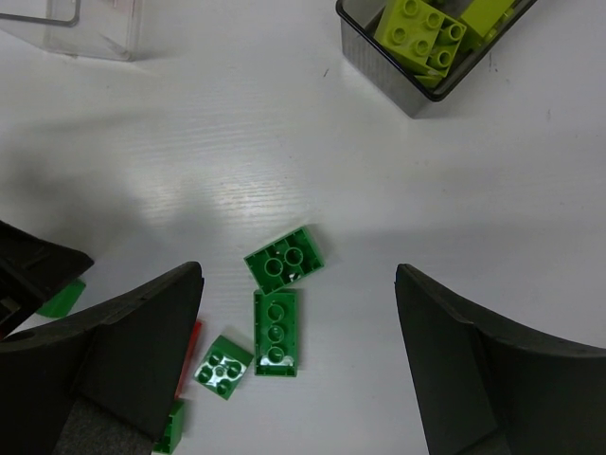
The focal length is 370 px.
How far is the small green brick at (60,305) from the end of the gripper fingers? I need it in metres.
0.235
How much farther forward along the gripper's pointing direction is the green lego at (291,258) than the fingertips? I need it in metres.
0.069
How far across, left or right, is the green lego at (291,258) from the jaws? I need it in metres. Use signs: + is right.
-0.009
